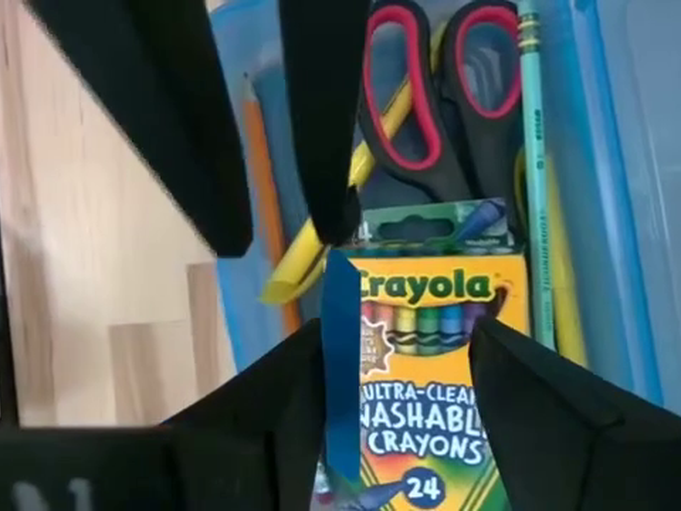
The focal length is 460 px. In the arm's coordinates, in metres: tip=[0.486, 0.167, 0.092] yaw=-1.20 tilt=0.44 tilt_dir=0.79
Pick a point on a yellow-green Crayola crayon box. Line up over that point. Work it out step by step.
Yellow-green Crayola crayon box: pixel (427, 383)
Going straight down, the gripper lands at: (416, 315)
Gap right in the picture ≈ 0.004 m
Gap up in the picture ≈ -0.024 m
Picture right, in the arm's axes = (cos(yaw), sin(yaw)) = (cos(-1.20), sin(-1.20)) = (0.362, -0.932)
Picture up, in the arm's axes = (-sin(yaw), cos(yaw)) = (0.932, 0.362)
Move = gap right × picture right + gap up × picture up = 0.004 × (0.362, -0.932) + (-0.024) × (0.932, 0.362) = (-0.021, -0.012) m
New position = tip + move = (0.486, 0.167) + (-0.021, -0.012) = (0.465, 0.155) m
Length of the move = √((-0.021)² + (-0.012)²) = 0.024 m
Already lined up (within 0.02 m)? 0.024 ≥ 0.02, so no
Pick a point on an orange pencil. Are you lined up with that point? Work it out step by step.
Orange pencil: pixel (266, 185)
Going straight down, the gripper lands at: (416, 315)
Gap right in the picture ≈ -0.067 m
Gap up in the picture ≈ 0.053 m
Picture right, in the arm's axes = (cos(yaw), sin(yaw)) = (cos(-1.20), sin(-1.20)) = (0.362, -0.932)
Picture up, in the arm's axes = (-sin(yaw), cos(yaw)) = (0.932, 0.362)
Move = gap right × picture right + gap up × picture up = -0.067 × (0.362, -0.932) + 0.053 × (0.932, 0.362) = (0.025, 0.082) m
New position = tip + move = (0.486, 0.167) + (0.025, 0.082) = (0.511, 0.249) m
Length of the move = √(0.025² + 0.082²) = 0.086 m
Lined up (within 0.02 m)? 0.086 ≥ 0.02, so no
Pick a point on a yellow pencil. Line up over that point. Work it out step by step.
Yellow pencil: pixel (300, 264)
Going straight down, the gripper lands at: (416, 315)
Gap right in the picture ≈ -0.049 m
Gap up in the picture ≈ 0.018 m
Picture right, in the arm's axes = (cos(yaw), sin(yaw)) = (cos(-1.20), sin(-1.20)) = (0.362, -0.932)
Picture up, in the arm's axes = (-sin(yaw), cos(yaw)) = (0.932, 0.362)
Move = gap right × picture right + gap up × picture up = -0.049 × (0.362, -0.932) + 0.018 × (0.932, 0.362) = (-0.001, 0.052) m
New position = tip + move = (0.486, 0.167) + (-0.001, 0.052) = (0.485, 0.219) m
Length of the move = √((-0.001)² + 0.052²) = 0.052 m
Already lined up (within 0.02 m)? 0.052 ≥ 0.02, so no
